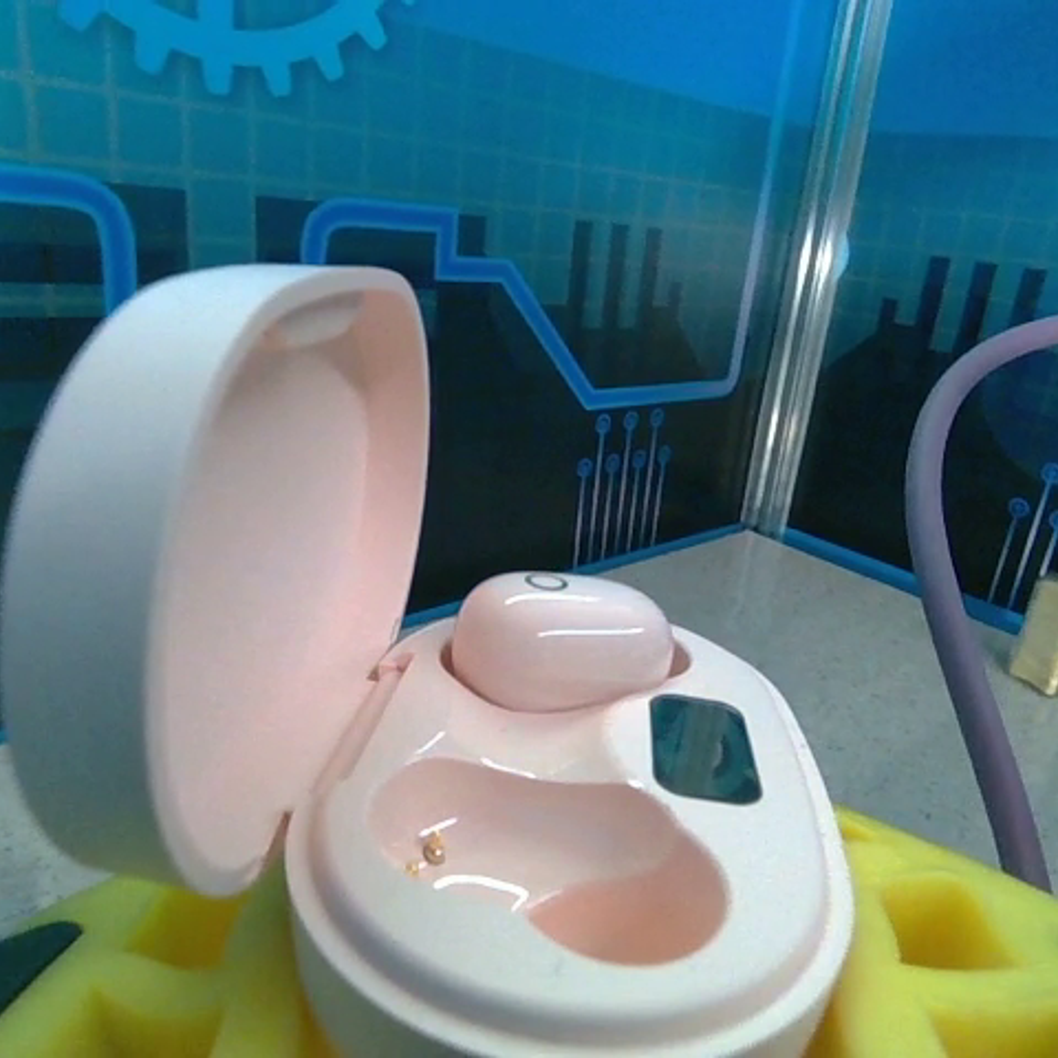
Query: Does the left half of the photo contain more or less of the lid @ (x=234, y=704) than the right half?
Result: more
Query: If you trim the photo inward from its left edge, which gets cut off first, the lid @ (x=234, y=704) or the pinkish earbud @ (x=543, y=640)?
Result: the lid
